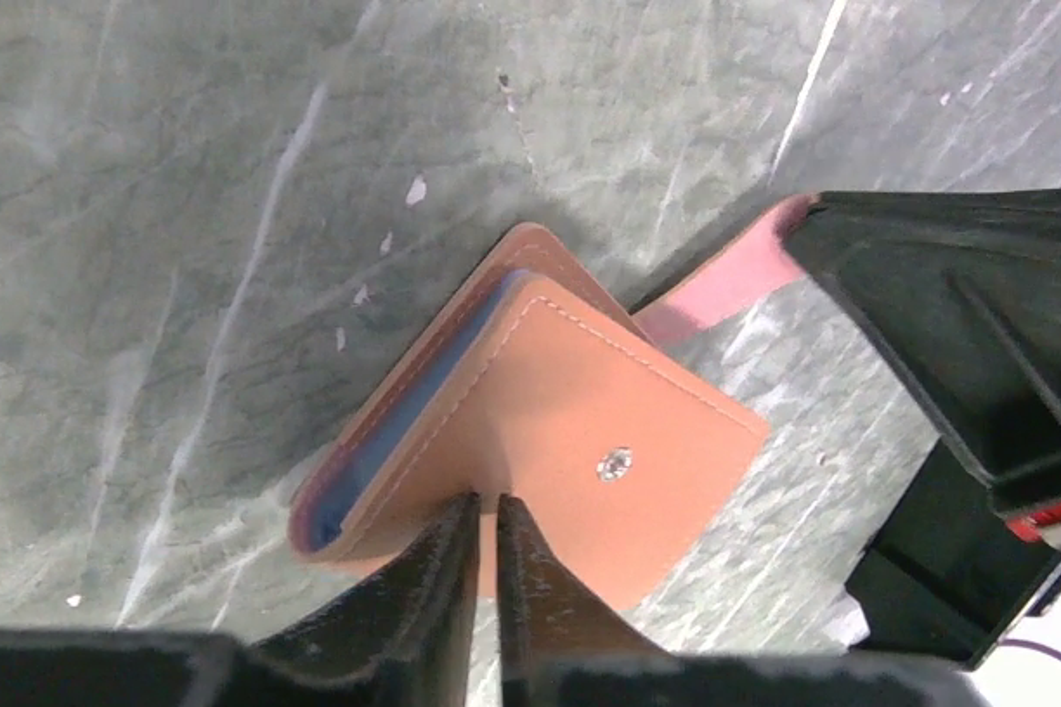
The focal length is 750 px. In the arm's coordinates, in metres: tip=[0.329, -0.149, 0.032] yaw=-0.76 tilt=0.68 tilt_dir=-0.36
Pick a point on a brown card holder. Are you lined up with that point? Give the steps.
Brown card holder: pixel (533, 406)
Going straight down, the gripper lands at: (420, 446)
Error right in the image: about 0.010 m
Error up in the image: about 0.022 m
Image right, in the arm's axes = (cos(yaw), sin(yaw)) = (cos(-0.76), sin(-0.76)) = (0.725, -0.689)
Image up, in the arm's axes = (-sin(yaw), cos(yaw)) = (0.689, 0.725)
Move = error right * image right + error up * image up = 0.010 * (0.725, -0.689) + 0.022 * (0.689, 0.725) = (0.022, 0.009) m
New position = tip + move = (0.329, -0.149) + (0.022, 0.009) = (0.351, -0.140) m
Distance to move = sqrt(0.022^2 + 0.009^2) = 0.024 m
Lined up (within 0.02 m)? 0.024 >= 0.02, so no
